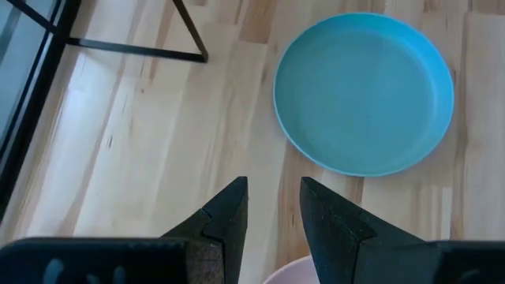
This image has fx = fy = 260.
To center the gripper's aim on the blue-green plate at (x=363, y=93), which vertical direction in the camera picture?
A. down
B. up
B.
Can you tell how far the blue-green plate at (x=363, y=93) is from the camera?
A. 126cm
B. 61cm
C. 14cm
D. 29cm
D.
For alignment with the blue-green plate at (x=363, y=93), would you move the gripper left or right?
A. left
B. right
B.
